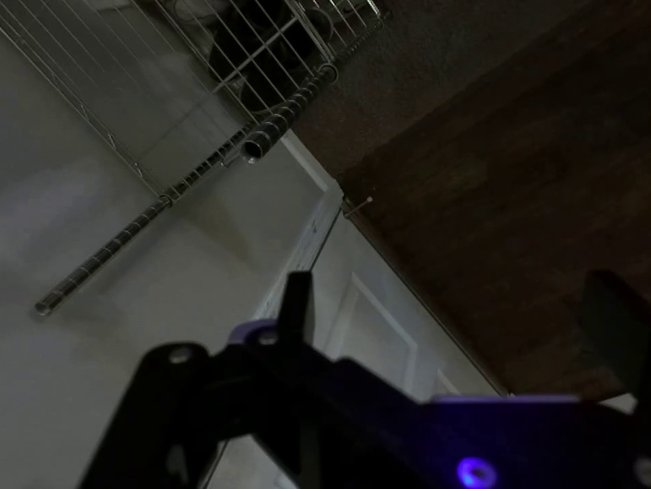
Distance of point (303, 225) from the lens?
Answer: 1.31 m from the camera.
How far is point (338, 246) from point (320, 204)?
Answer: About 0.14 m, straight-line.
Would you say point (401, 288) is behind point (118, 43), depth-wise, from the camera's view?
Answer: Yep
